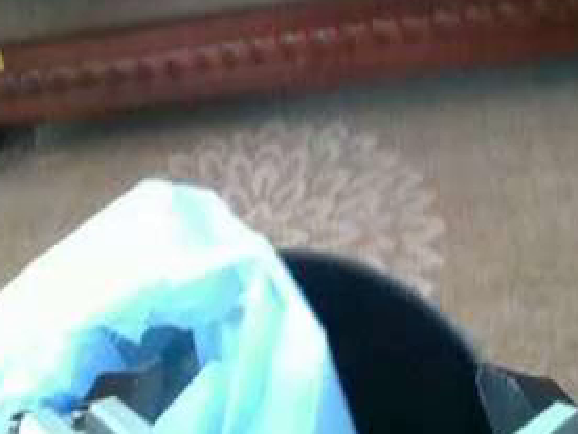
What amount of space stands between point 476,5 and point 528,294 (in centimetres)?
29.5

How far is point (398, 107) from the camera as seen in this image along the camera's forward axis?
99.5cm

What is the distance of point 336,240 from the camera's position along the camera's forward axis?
813 mm

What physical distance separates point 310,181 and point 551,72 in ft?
1.273

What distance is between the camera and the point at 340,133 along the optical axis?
38.28 inches

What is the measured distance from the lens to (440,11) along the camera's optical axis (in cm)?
85.8

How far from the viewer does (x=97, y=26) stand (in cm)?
90.4

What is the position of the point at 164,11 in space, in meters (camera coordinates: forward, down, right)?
(0.891, -0.205, -0.166)

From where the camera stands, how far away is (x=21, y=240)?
0.910 meters

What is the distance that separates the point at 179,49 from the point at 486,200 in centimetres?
42.1

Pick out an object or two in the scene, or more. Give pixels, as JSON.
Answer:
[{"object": "bin", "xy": [409, 342]}, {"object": "bag", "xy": [128, 315]}]

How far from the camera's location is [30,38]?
915 mm

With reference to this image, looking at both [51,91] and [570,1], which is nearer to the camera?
[570,1]

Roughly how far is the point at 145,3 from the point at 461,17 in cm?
41.0

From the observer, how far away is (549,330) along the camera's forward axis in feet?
2.224

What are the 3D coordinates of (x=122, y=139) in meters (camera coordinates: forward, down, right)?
(1.048, -0.091, -0.258)
